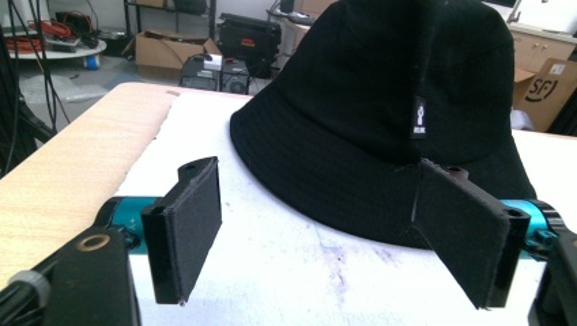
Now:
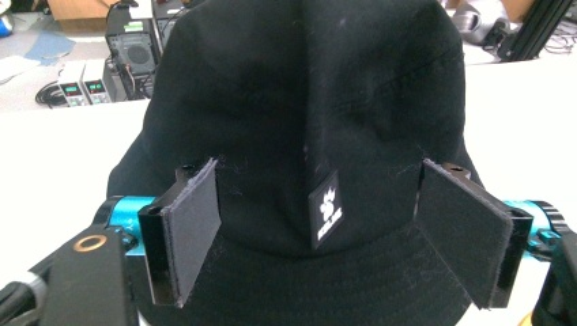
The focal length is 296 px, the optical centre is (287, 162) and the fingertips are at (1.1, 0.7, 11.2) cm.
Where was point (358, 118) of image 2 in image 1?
[438, 82]
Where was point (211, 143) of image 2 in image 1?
[330, 84]
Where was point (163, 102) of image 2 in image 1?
[308, 52]
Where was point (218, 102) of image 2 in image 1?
[345, 56]
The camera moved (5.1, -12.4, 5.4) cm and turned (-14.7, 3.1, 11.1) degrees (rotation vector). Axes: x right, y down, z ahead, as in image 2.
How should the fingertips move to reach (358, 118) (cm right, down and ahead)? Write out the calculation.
Match in image 1: (438, 82)
Lens distortion: small
With the camera's turn undone = (438, 82) rotated by (14.7, -3.1, -11.1) degrees = (408, -34)
Shift in y = -34 − 118 = -152 px
Pixels from centre = -34 − 162 = -196 px
Depth = (focal length × move down − pixels from centre × move ahead) ÷ shift = (296 × (-12.4) − (-196) × 5.4) ÷ (-152) = (-3670.4 − (-1058.4)) ÷ (-152) = -2612 ÷ (-152) = 17.2 cm
Right of the camera = (x − centre x) × depth ÷ focal length = (358 − 287) × 17.2 ÷ 296 = 4.1 cm
Down from the camera = (y − centre y) × depth ÷ focal length = (118 − 162) × 17.2 ÷ 296 = -2.6 cm
Offset = (right, down, depth) − fingertips = (4.1, -2.6, 17.2) − (1.1, 0.7, 11.2) = (3.0, -3.3, 6.0) cm
Would closing now pinch that exact spot? no
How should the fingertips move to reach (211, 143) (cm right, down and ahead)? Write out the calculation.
Match in image 1: (330, 84)
Lens distortion: small
With the camera's turn undone = (330, 84) rotated by (14.7, -3.1, -11.1) degrees = (292, -10)
Shift in y = -10 − 143 = -153 px
Pixels from centre = -10 − 162 = -172 px
Depth = (focal length × move down − pixels from centre × move ahead) ÷ shift = (296 × (-12.4) − (-172) × 5.4) ÷ (-153) = (-3670.4 − (-928.8)) ÷ (-153) = -2741.6 ÷ (-153) = 17.9 cm
Right of the camera = (x − centre x) × depth ÷ focal length = (211 − 287) × 17.9 ÷ 296 = -4.6 cm
Down from the camera = (y − centre y) × depth ÷ focal length = (143 − 162) × 17.9 ÷ 296 = -1.1 cm
Offset = (right, down, depth) − fingertips = (-4.6, -1.1, 17.9) − (1.1, 0.7, 11.2) = (-5.7, -1.8, 6.7) cm
Would closing now pinch that exact spot? no
